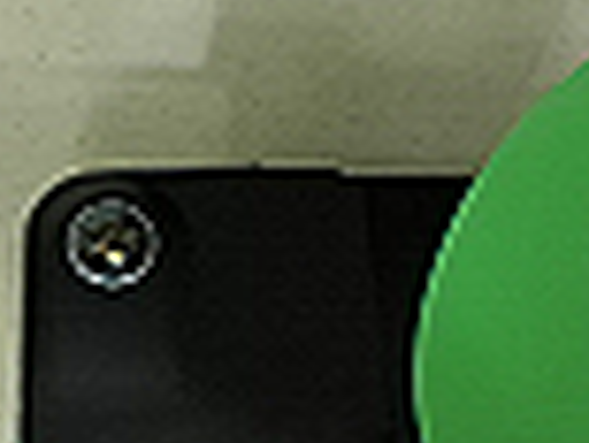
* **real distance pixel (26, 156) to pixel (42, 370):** 38.5 centimeters
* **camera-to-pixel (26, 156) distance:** 74.8 centimeters
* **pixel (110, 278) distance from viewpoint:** 43.8 centimeters
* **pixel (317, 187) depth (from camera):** 49.7 centimeters
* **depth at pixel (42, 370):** 42.1 centimeters
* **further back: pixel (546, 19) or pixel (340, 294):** Pixel (546, 19)
